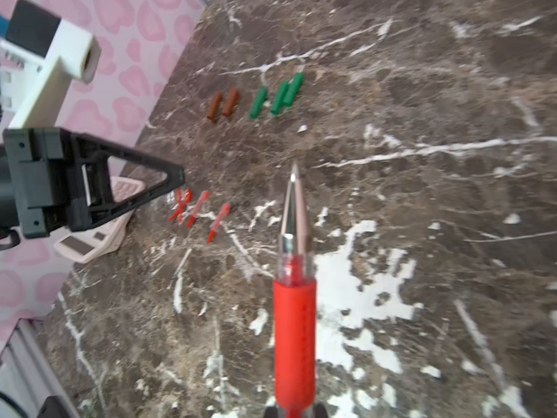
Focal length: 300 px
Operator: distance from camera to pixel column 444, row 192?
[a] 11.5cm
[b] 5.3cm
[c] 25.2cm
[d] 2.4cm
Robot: c
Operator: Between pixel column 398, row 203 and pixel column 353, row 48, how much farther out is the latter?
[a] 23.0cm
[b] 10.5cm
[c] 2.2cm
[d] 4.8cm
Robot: b
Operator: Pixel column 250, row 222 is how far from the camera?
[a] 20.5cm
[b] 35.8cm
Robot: b
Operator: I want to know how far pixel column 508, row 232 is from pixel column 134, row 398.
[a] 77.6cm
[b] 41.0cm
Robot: b
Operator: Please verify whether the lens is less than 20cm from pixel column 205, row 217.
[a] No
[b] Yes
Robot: a
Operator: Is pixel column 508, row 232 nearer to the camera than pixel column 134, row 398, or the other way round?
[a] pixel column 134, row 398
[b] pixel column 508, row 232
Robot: b
